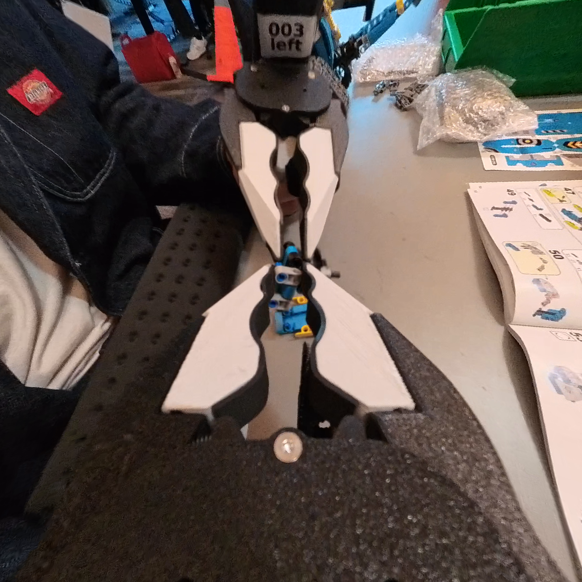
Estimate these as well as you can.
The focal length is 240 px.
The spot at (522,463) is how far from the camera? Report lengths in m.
0.167 m.

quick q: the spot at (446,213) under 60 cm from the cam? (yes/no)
Yes.

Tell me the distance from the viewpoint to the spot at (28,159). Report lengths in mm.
215 mm.

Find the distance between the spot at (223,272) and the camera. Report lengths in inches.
10.4 in.

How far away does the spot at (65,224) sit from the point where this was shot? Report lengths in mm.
244 mm.

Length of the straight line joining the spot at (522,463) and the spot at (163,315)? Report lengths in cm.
30.8 cm.

